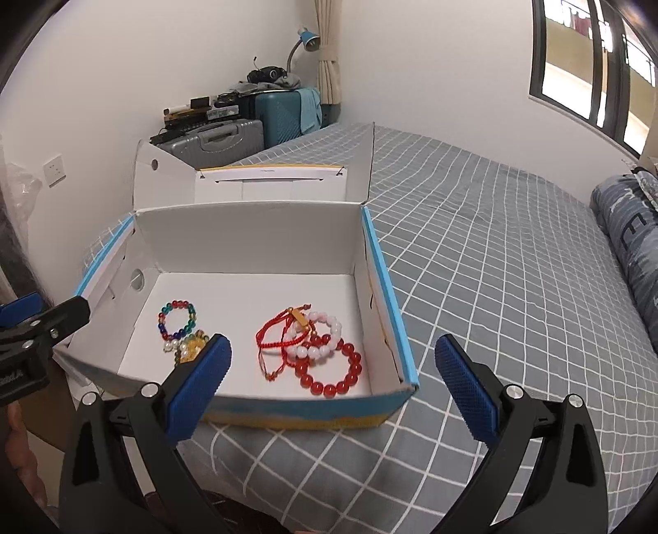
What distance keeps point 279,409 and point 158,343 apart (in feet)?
0.738

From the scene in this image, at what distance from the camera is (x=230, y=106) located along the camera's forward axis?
83.9 cm

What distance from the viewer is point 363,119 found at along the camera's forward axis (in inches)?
47.49

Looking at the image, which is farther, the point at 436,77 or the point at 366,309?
the point at 436,77

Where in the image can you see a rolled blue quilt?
[629,229]

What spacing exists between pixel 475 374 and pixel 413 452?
7.33 inches

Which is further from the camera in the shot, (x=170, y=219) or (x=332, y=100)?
(x=332, y=100)

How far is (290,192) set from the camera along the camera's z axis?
520 millimetres

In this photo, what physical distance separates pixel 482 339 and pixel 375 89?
4.192 feet

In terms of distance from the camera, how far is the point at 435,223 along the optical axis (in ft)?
1.831

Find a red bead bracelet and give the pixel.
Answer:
(341, 369)

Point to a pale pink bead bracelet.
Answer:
(324,328)

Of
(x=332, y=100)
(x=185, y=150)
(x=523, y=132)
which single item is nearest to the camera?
(x=185, y=150)

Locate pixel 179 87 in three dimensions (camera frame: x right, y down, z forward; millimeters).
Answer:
(-653, -752, 701)

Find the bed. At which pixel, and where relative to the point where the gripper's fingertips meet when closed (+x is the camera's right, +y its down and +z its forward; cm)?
(493, 267), offset (31.6, -3.7, 31.2)

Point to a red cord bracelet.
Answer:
(273, 333)

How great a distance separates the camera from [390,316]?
0.633 feet

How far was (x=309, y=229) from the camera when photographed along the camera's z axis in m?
0.329

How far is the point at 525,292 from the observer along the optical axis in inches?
15.08

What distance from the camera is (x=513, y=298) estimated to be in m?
0.370

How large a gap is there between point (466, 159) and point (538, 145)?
0.398 metres

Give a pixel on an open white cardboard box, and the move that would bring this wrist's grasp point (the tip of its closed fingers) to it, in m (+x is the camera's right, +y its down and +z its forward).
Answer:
(246,229), offset (-0.121, -0.087, 0.192)

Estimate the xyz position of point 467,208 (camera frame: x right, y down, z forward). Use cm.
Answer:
(38.1, -17.4, 65.4)
